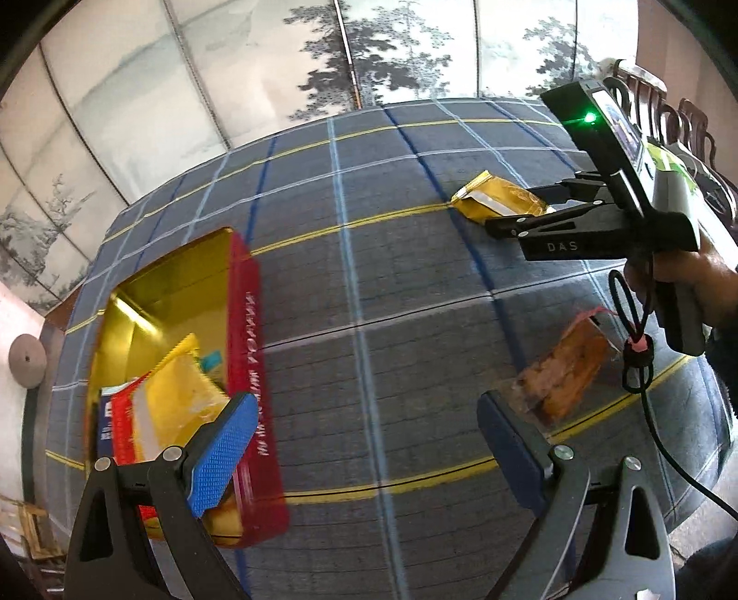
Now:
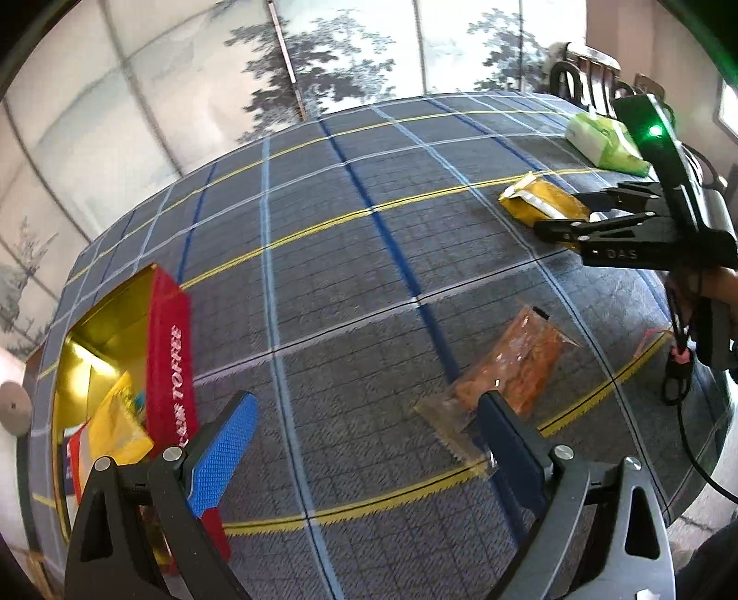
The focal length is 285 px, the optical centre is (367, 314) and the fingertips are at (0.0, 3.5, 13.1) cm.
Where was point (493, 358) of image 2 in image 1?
[553, 354]
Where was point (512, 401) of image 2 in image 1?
[566, 392]
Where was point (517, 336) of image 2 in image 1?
[573, 337]
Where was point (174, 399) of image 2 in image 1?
[248, 364]
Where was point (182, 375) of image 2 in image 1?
[256, 341]
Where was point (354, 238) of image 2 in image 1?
[432, 229]
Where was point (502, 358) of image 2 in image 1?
[559, 355]
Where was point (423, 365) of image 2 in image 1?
[496, 352]
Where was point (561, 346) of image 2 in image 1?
[607, 350]
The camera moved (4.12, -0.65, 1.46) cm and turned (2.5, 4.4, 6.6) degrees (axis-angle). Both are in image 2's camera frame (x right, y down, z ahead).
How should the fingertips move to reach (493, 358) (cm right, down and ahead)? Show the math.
Match in image 1: (553, 354)
Lens distortion: too large to triangulate
Estimated depth ≈ 14.2 cm
Right of the camera ≈ 6.8 cm
Down from the camera ≈ 2.4 cm
Offset = (right, down, depth) − fingertips = (6.8, 2.4, 14.2) − (0.0, 3.5, 13.1) = (6.8, -1.1, 1.1) cm
Between the fingers? no
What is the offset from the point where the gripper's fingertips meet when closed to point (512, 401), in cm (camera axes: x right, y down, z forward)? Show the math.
Match in image 1: (566, 392)
Lens distortion: too large to triangulate
Estimated depth ≈ 12.8 cm
Right of the camera ≈ 7.4 cm
Down from the camera ≈ 4.5 cm
Offset = (right, down, depth) − fingertips = (7.4, 4.5, 12.8) − (0.0, 3.5, 13.1) = (7.4, 1.0, -0.3) cm
Between the fingers? no
